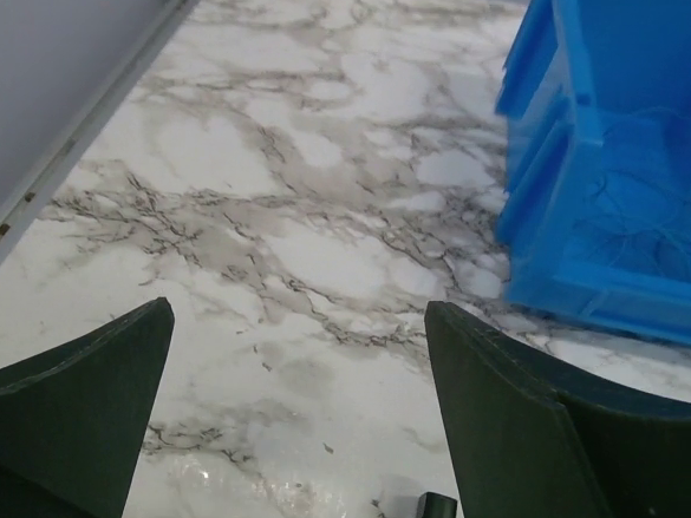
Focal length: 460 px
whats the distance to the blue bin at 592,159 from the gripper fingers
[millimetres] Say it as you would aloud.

one hundred fifty-three millimetres

